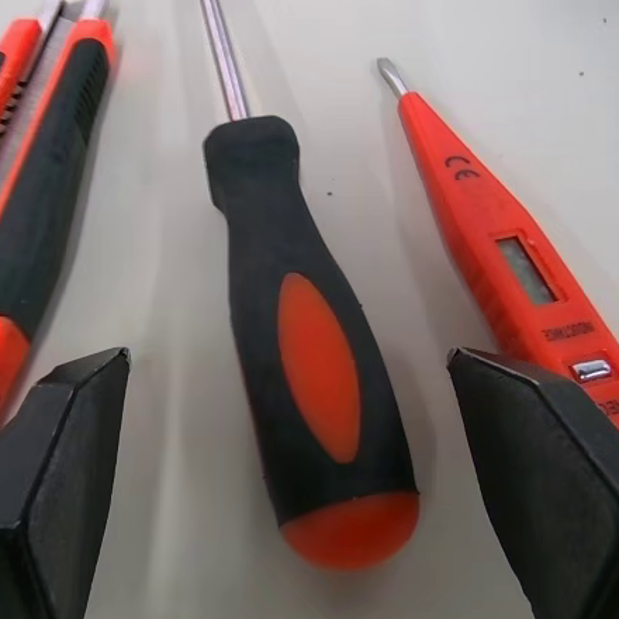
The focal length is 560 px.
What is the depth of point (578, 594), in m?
0.065
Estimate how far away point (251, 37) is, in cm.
16.4
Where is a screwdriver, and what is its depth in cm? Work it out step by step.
Location: (545, 322)
Edge pixels: (480, 305), (558, 253)
Apparent span = sqrt((558 - 480)**2 + (305 - 253)**2) = 94 px
Actual span ~ 1.8 cm
Distance from the camera = focal length * actual span / apparent span = 560 * 1.8 / 94 = 10.7 cm
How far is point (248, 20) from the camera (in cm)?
16.8
